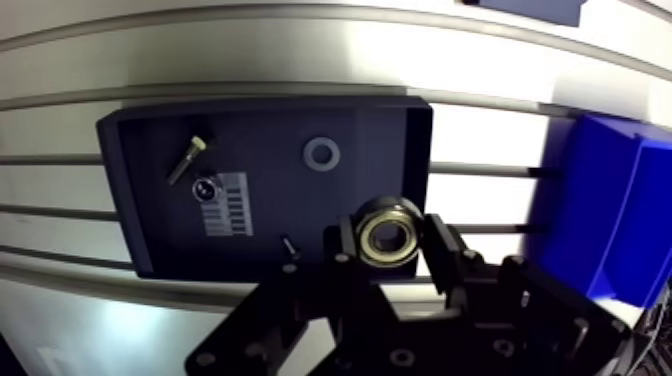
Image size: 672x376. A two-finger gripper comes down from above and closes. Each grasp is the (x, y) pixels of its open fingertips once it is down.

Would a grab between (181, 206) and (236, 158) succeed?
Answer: Yes

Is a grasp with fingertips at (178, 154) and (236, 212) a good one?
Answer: No

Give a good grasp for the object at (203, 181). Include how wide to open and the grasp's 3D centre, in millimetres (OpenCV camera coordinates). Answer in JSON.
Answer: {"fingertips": [[193, 201], [225, 168]], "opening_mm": 36, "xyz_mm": [-77, -4, 255]}

